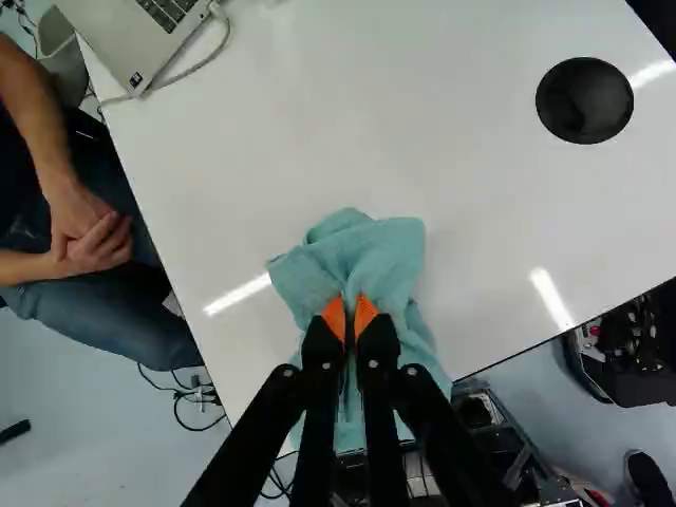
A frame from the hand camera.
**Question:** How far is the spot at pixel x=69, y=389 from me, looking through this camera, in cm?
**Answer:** ~136.2 cm.

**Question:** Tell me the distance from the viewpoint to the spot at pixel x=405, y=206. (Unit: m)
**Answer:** ~0.273 m.

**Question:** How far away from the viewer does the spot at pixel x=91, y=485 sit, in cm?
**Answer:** ~131.0 cm.

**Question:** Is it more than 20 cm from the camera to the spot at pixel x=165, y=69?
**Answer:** Yes.

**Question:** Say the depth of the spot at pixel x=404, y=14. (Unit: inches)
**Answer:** ~11.1 in.

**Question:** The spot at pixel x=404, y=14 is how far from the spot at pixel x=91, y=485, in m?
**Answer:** ~2.350 m.

